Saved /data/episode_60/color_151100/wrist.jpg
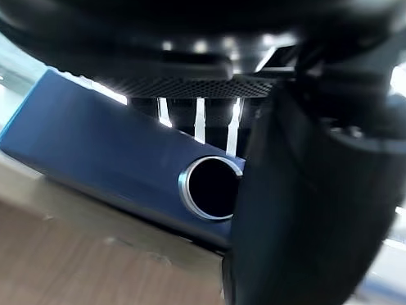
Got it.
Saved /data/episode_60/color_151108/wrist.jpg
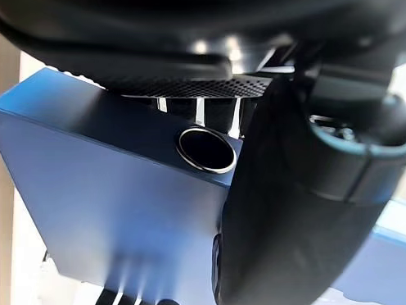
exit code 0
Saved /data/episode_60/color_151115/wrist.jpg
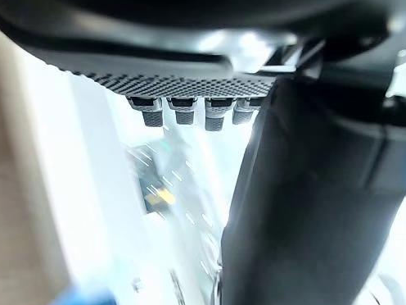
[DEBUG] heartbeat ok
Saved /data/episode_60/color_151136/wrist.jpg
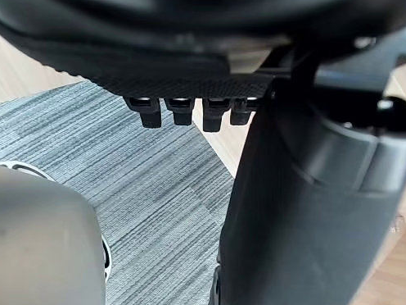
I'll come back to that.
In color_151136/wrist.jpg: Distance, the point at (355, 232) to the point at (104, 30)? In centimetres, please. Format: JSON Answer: {"estimate_cm": 6.5}
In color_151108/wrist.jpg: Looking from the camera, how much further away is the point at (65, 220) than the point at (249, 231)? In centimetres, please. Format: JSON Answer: {"estimate_cm": 6.1}
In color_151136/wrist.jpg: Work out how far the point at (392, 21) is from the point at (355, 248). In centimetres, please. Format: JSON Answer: {"estimate_cm": 4.5}
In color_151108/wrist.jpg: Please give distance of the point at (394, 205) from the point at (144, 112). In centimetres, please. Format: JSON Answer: {"estimate_cm": 12.1}
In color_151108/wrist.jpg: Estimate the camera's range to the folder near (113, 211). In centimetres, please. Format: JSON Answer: {"estimate_cm": 11.5}
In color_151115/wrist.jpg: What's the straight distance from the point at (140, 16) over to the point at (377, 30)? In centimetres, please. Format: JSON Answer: {"estimate_cm": 4.2}
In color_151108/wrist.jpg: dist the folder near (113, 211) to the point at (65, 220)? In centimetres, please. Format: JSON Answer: {"estimate_cm": 3.2}
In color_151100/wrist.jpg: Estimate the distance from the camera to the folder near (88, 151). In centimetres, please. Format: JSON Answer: {"estimate_cm": 9.9}
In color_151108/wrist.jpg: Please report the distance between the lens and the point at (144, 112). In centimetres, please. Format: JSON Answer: {"estimate_cm": 9.6}
